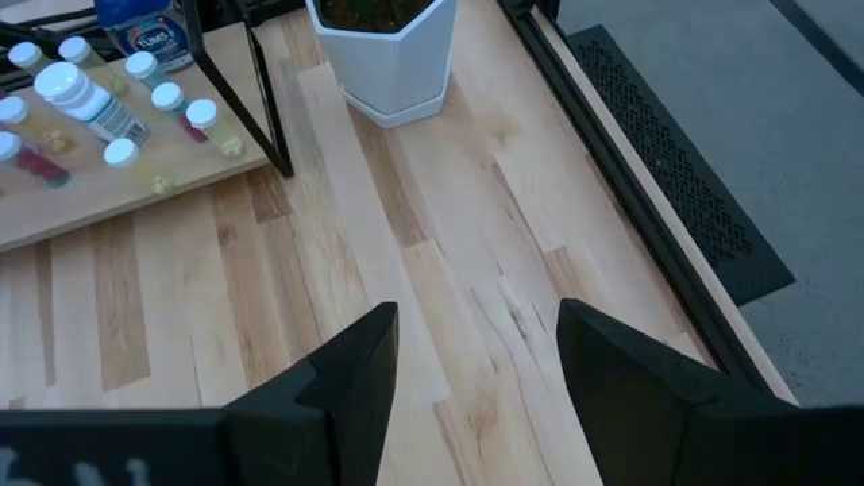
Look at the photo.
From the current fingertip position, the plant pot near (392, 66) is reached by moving 5 cm left, 7 cm up and 34 cm forward.
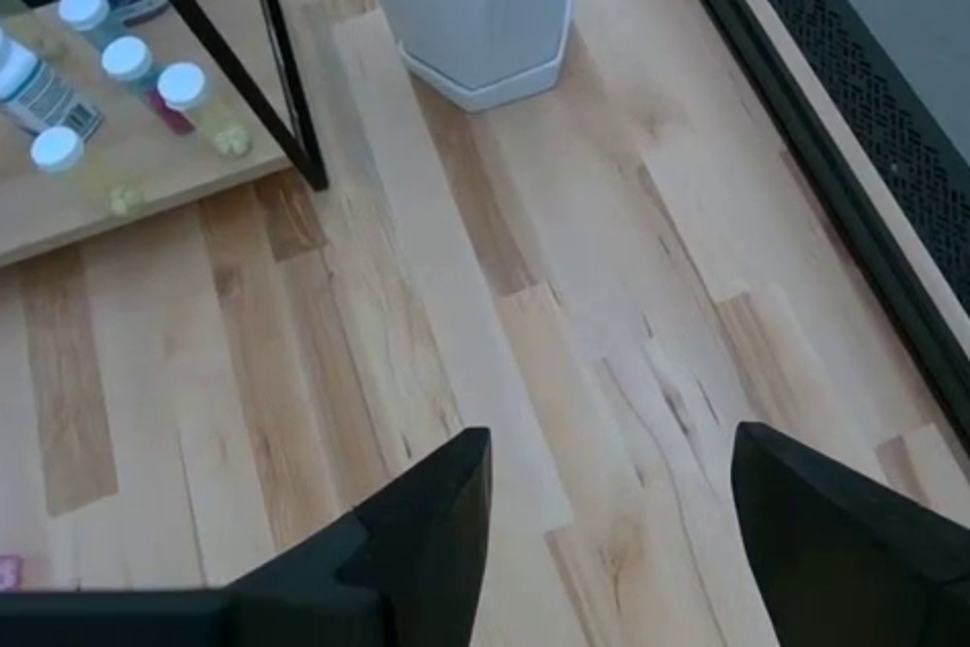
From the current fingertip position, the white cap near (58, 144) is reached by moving 29 cm left, 3 cm up and 28 cm forward.
